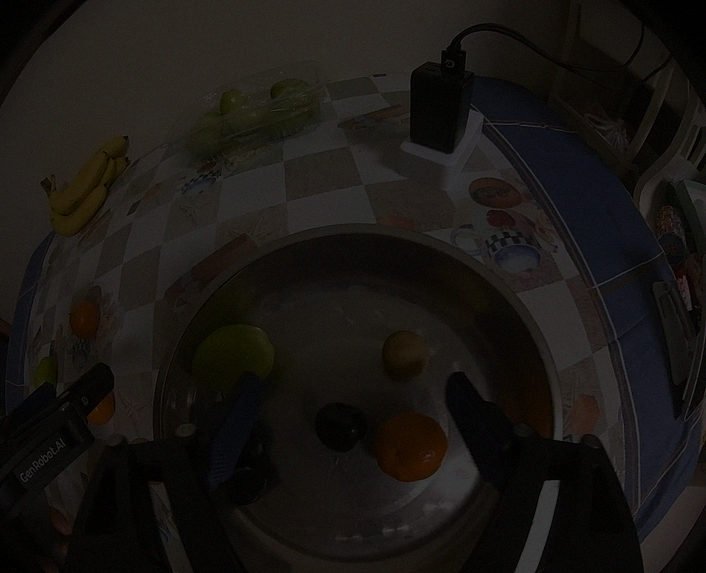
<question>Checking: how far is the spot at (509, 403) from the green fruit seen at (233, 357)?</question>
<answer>roughly 0.157m</answer>
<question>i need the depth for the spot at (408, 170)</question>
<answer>roughly 0.202m</answer>
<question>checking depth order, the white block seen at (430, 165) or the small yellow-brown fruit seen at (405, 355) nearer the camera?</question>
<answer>the small yellow-brown fruit</answer>
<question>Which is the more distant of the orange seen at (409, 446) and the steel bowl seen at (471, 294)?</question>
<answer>the steel bowl</answer>
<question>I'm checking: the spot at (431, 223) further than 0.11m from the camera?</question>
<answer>yes</answer>
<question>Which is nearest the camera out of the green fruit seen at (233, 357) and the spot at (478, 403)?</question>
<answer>the spot at (478, 403)</answer>
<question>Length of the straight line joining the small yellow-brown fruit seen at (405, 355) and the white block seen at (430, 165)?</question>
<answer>roughly 0.146m</answer>
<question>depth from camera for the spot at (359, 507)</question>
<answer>roughly 0.123m</answer>
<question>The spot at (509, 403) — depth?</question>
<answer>roughly 0.129m</answer>
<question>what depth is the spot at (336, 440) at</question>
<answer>roughly 0.124m</answer>
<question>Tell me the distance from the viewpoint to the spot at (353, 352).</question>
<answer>roughly 0.158m</answer>
